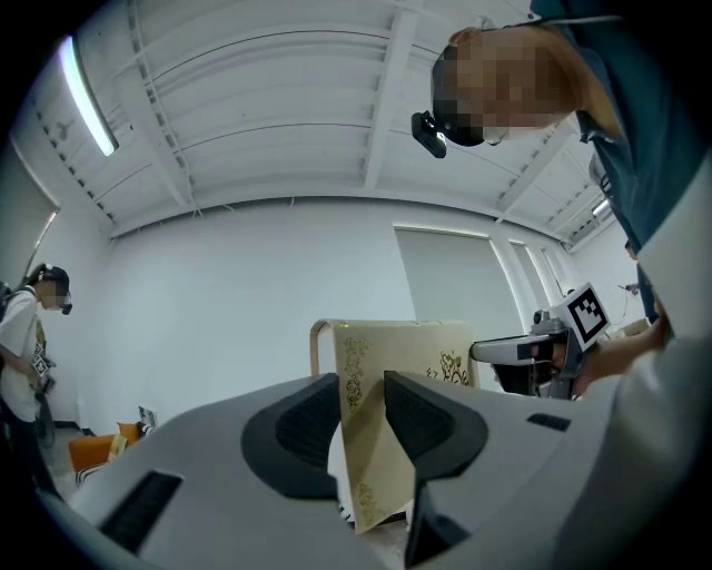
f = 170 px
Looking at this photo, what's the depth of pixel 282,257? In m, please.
1.198 m.
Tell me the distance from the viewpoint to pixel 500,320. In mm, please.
1343 mm.
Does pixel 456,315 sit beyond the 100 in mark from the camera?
No.
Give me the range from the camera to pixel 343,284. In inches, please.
46.1 in.
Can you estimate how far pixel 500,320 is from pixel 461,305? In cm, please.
50.8 cm.
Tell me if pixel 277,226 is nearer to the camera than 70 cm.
No.
